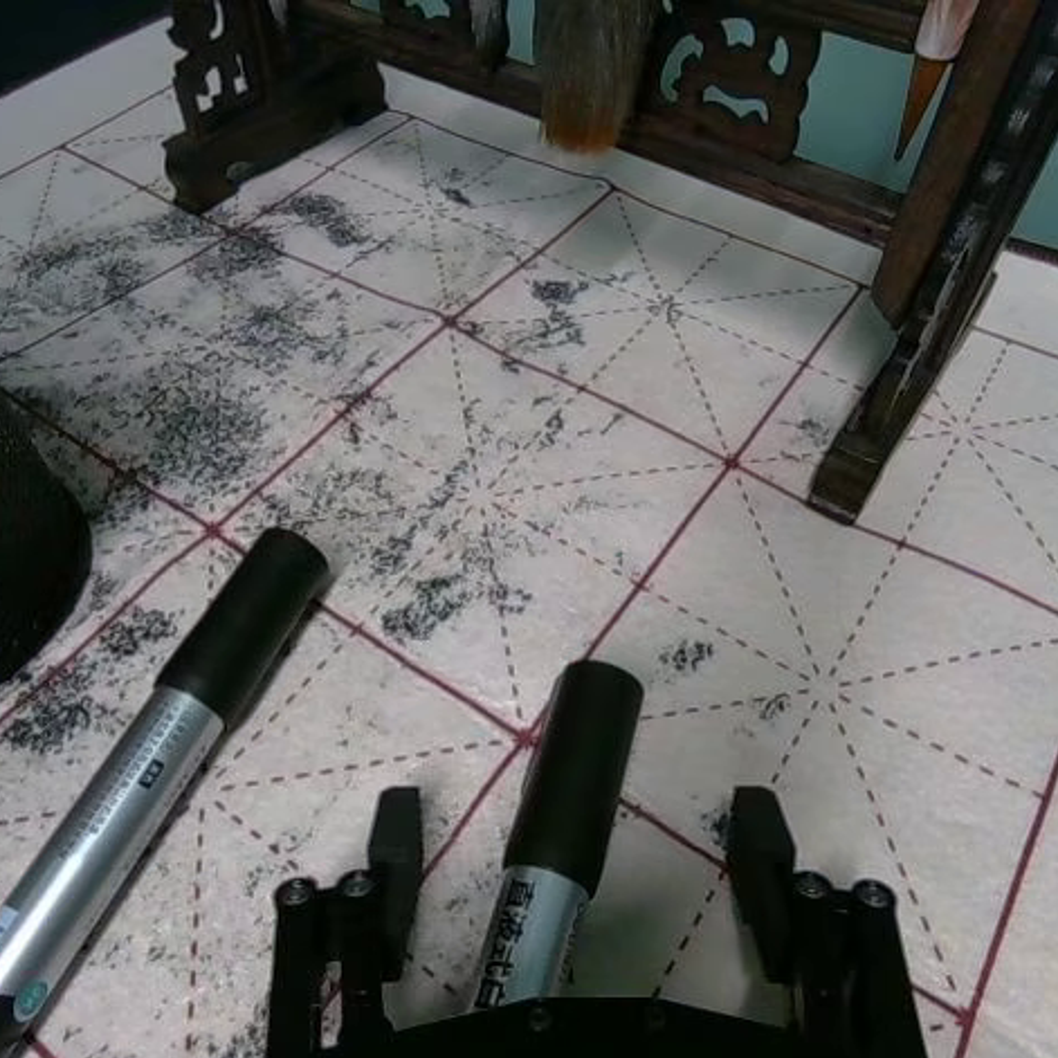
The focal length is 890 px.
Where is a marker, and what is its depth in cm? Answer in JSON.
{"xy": [214, 675], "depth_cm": 18.8}
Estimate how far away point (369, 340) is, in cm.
27.5
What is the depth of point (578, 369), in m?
0.269
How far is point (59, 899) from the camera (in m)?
0.161
